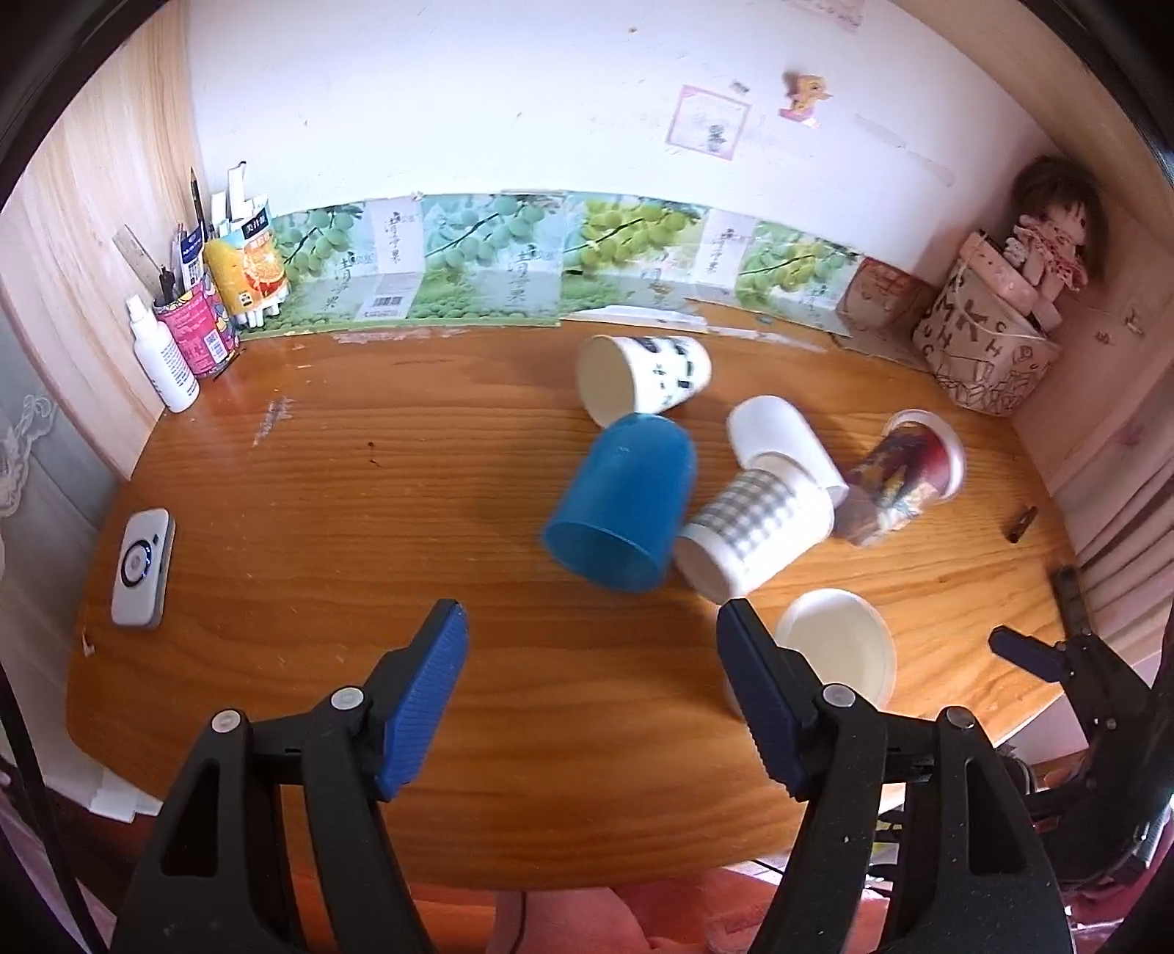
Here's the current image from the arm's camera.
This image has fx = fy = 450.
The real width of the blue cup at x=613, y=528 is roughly 66 mm.
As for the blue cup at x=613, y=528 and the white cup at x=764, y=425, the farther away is the white cup.
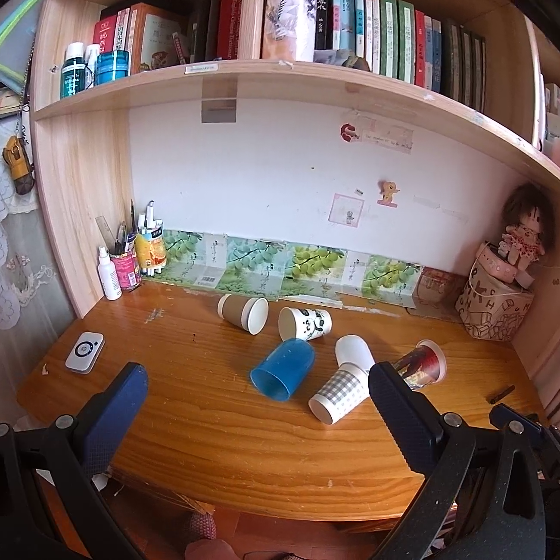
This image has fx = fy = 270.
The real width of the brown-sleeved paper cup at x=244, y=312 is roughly 61 mm.
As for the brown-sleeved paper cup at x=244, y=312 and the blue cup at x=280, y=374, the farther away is the brown-sleeved paper cup.
